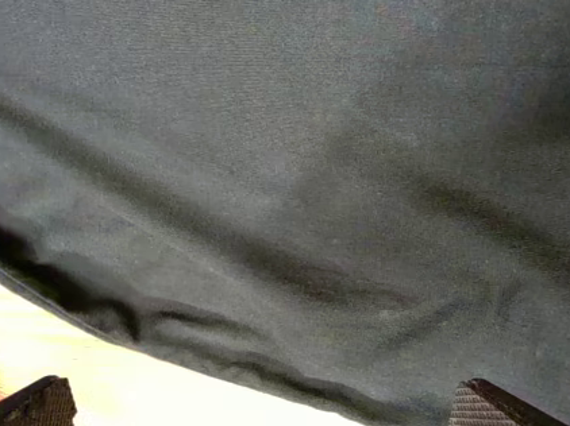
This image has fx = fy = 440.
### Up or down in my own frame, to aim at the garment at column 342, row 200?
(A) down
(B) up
B

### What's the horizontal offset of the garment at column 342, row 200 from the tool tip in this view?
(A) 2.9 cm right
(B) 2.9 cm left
A

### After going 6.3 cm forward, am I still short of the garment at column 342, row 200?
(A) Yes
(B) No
A

